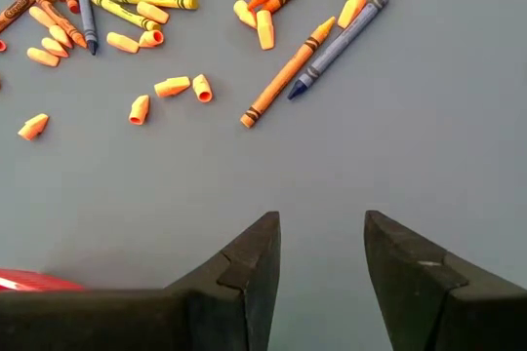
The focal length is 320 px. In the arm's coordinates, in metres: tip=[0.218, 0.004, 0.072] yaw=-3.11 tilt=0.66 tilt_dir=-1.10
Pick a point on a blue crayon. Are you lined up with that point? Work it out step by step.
Blue crayon: at (337, 48)
Where the gripper would land if lowered vertically: (356, 236)
Error right in the picture ≈ -0.006 m
Error up in the picture ≈ 0.119 m
Picture right, in the arm's axes = (cos(yaw), sin(yaw)) = (cos(-3.11), sin(-3.11)) = (-1.000, -0.032)
Picture up, in the arm's axes = (-sin(yaw), cos(yaw)) = (0.032, -1.000)
Move = error right · picture right + error up · picture up = -0.006 · (-1.000, -0.032) + 0.119 · (0.032, -1.000) = (0.010, -0.119) m
New position = tip + move = (0.218, 0.004) + (0.010, -0.119) = (0.228, -0.115) m
Length of the move = √(0.010² + (-0.119)²) = 0.119 m
Lined up (within 0.02 m)? 0.119 ≥ 0.02, so no
